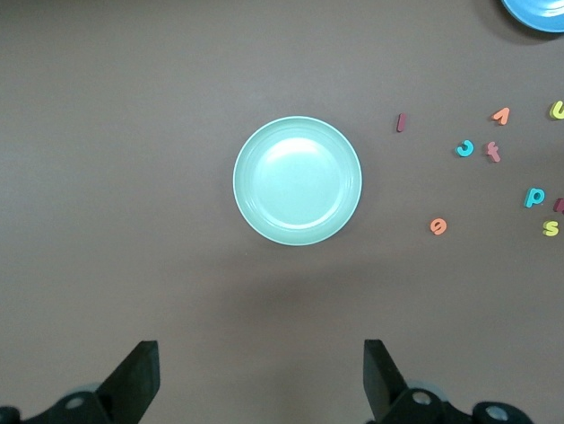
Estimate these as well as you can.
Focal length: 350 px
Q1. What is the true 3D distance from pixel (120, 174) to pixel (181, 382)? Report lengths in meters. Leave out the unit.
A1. 0.372

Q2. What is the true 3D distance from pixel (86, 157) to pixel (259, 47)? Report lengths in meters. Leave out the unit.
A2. 0.326

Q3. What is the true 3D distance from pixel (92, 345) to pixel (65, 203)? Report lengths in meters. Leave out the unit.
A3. 0.250

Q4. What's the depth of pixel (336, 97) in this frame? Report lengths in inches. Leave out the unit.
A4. 21.2

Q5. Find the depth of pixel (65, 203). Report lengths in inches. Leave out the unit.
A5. 22.4

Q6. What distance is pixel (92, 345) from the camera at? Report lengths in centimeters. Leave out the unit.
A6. 60.1

